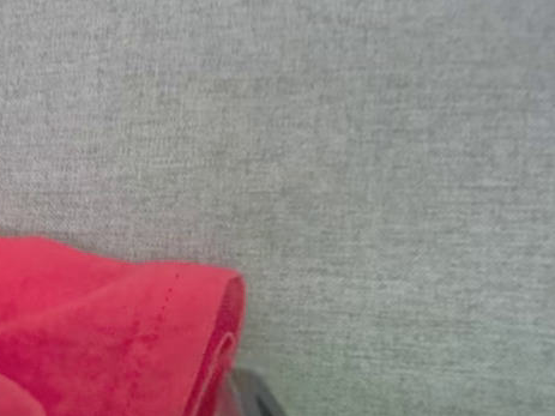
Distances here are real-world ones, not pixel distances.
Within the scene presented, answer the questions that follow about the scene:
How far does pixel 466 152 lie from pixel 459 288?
0.033 metres

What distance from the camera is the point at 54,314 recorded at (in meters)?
0.133

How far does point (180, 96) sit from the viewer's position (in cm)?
16.9

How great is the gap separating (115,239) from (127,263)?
1.1cm

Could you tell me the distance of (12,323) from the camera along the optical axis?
5.20 inches

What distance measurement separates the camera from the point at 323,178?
162mm

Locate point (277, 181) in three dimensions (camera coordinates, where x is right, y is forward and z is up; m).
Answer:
(-0.001, 0.162, 0.007)

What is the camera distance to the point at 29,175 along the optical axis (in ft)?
0.529

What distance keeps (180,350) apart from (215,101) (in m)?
0.072

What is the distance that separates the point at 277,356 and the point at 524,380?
0.053 meters

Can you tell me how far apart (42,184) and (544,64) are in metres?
0.129

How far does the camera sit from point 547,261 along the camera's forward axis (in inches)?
6.20

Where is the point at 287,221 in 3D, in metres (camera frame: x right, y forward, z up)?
(0.002, 0.159, -0.003)

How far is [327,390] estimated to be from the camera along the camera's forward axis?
0.147 metres

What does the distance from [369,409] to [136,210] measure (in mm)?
76

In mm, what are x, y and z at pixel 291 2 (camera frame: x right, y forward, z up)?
(2, 179, 56)

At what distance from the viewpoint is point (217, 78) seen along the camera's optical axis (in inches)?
6.72

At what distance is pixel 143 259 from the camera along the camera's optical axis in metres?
0.154
